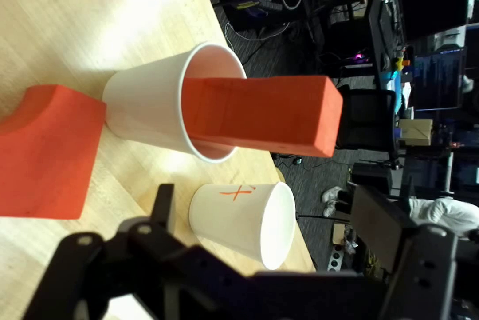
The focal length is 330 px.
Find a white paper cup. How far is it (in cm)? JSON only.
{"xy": [241, 214], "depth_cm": 30.0}
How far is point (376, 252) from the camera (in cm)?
13.9
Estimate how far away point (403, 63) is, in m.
2.76
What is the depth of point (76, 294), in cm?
8.3
